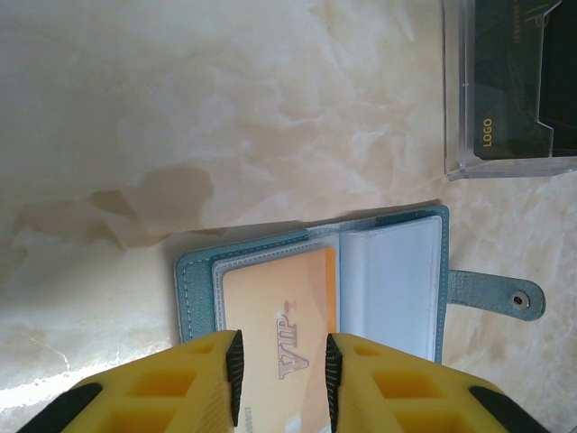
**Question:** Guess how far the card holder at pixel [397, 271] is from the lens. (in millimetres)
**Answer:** Maybe 176 millimetres.

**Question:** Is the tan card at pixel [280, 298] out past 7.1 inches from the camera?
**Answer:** No.

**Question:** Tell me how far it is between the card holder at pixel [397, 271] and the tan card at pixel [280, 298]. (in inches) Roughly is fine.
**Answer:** About 3 inches.

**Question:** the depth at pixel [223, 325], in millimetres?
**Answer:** Pixel [223, 325] sits about 131 millimetres away.

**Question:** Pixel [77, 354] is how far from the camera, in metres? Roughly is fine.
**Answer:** Around 0.11 metres.

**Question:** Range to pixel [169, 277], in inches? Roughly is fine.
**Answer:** Its depth is about 5 inches.

